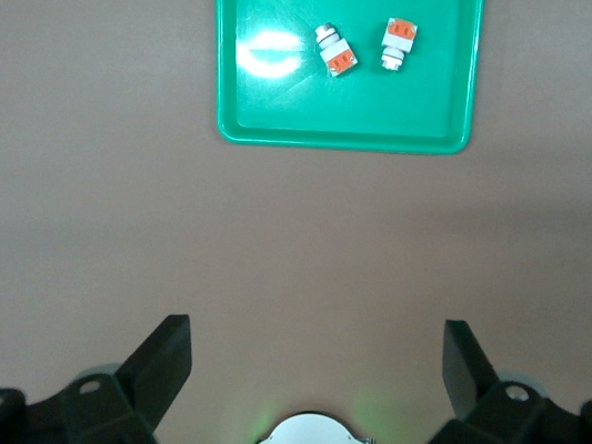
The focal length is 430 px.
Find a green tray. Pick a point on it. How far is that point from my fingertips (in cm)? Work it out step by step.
Where the fingertips would meet: pixel (317, 345), depth: about 16.4 cm
Green tray: pixel (350, 133), depth: about 59.4 cm
Forward = object depth - fingertip depth = 59.4 - 16.4 = 43.0 cm
Right of the fingertips: about 1.8 cm
Down from the fingertips: about -12.9 cm
Distance = sqrt(forward^2 + right^2 + down^2) = sqrt(43.0^2 + 1.8^2 + (-12.9)^2) = 44.9 cm
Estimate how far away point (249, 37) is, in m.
0.575
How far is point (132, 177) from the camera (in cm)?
61.5
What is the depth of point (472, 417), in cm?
9.2
